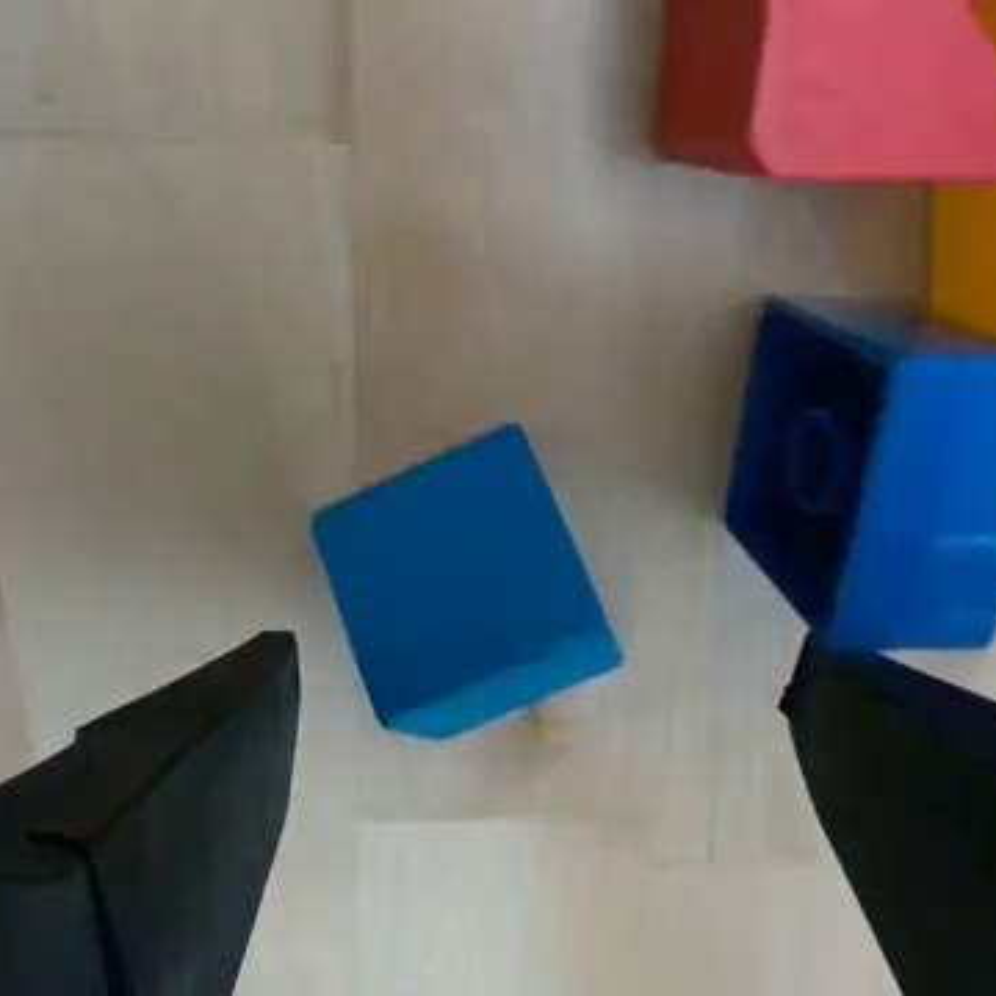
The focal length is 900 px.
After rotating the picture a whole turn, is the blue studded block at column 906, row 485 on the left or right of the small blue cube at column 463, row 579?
Right

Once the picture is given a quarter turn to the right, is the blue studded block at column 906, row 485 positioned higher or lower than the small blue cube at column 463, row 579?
Lower

